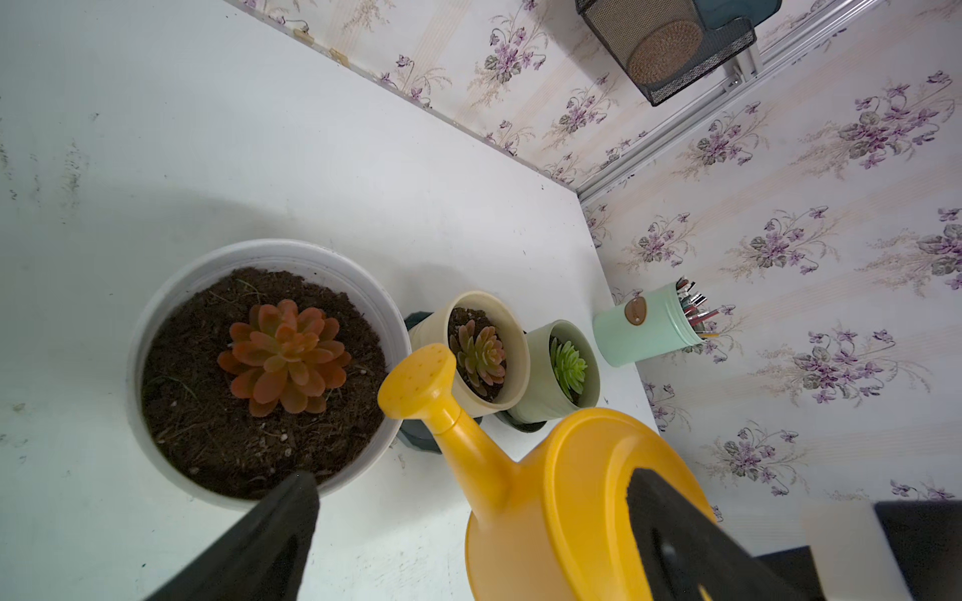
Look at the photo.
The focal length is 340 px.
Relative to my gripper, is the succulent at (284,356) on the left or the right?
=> left
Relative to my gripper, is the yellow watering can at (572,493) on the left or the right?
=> right
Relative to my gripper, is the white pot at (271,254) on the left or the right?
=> left
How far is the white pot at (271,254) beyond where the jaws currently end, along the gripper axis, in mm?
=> 123 millimeters
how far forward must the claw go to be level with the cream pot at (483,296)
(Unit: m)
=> 0.226 meters
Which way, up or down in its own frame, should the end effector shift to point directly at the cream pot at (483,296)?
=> down
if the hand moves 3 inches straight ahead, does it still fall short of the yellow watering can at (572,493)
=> no
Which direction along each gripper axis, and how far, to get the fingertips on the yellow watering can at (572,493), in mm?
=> right 43 millimeters, down 53 millimeters, forward 34 millimeters
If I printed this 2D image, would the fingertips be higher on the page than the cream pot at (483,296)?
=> no
